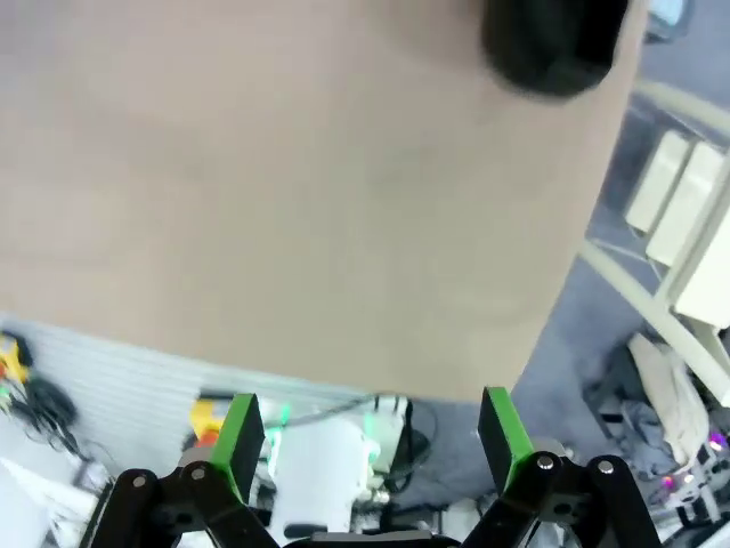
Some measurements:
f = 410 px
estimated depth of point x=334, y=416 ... 617mm.
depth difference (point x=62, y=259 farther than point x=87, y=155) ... 60mm.
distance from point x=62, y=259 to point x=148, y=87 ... 211mm.
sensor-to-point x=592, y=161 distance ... 267mm.
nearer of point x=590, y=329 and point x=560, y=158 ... Point x=560, y=158.
